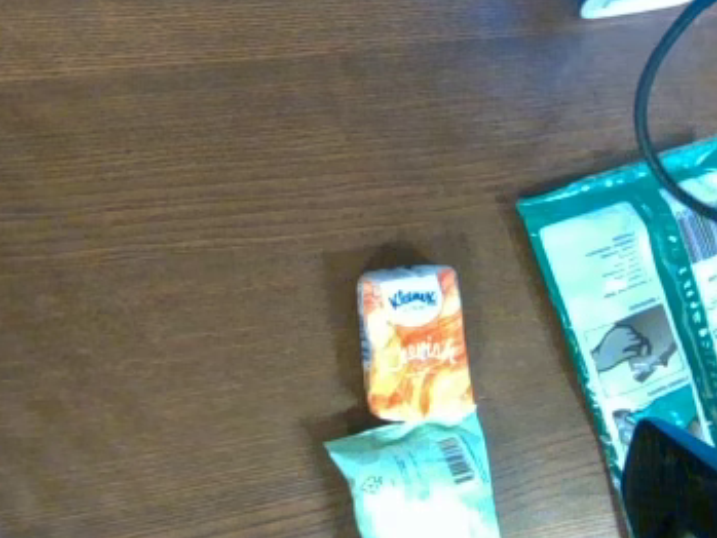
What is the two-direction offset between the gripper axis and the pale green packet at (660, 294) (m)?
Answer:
The gripper should go 0.205 metres right and 0.129 metres down.
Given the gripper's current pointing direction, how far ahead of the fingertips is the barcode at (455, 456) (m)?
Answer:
The barcode at (455, 456): 0.183 metres.
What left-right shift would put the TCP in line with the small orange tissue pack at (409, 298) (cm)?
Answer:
Should be 5.7 centimetres right.
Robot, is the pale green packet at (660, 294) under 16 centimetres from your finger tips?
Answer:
No.
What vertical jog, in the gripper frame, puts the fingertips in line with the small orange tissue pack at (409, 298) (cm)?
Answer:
Go 11.5 centimetres down.
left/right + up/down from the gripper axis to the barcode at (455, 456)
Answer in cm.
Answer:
To line the gripper up with the barcode at (455, 456) in its own frame, it should move 8.0 centimetres right and 18.4 centimetres down.
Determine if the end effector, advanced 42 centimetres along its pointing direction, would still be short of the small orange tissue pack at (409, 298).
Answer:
No.
